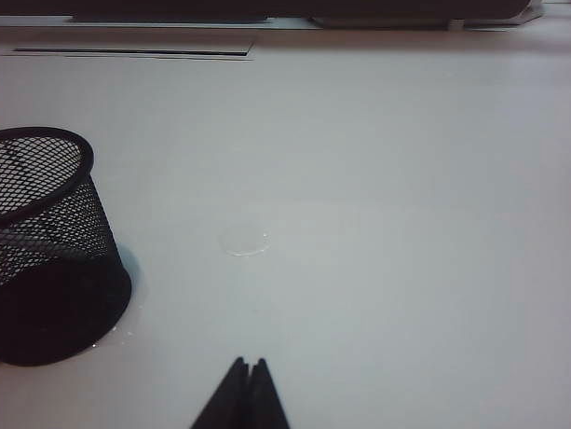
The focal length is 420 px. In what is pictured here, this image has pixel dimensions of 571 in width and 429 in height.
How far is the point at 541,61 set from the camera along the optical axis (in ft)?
1.88

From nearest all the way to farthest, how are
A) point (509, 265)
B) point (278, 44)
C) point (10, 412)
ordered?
point (10, 412) → point (509, 265) → point (278, 44)

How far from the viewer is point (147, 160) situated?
1.290ft

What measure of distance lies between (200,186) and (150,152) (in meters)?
0.08

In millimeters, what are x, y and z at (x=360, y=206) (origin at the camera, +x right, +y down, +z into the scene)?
(59, -6, 332)

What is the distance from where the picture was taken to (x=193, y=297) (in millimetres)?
264

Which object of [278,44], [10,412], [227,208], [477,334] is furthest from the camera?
[278,44]

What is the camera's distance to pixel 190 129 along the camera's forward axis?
440 mm

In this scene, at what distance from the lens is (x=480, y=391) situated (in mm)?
212

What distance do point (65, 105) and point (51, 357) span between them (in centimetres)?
35.4

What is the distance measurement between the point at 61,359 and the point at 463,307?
0.23 metres

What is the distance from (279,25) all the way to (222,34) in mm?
106

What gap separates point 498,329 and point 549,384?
0.119 ft

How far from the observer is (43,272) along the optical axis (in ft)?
0.70

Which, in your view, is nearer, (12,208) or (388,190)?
(12,208)

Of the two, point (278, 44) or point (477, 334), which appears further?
point (278, 44)

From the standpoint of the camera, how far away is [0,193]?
0.25 meters

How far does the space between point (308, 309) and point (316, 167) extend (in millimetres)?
158

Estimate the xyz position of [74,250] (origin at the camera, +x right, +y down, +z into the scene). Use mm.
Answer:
(-107, 18, 219)

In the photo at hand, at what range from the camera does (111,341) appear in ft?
0.79

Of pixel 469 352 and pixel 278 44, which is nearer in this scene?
pixel 469 352

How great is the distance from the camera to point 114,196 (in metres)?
0.35

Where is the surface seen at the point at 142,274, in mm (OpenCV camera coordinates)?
(-94, 39, 281)
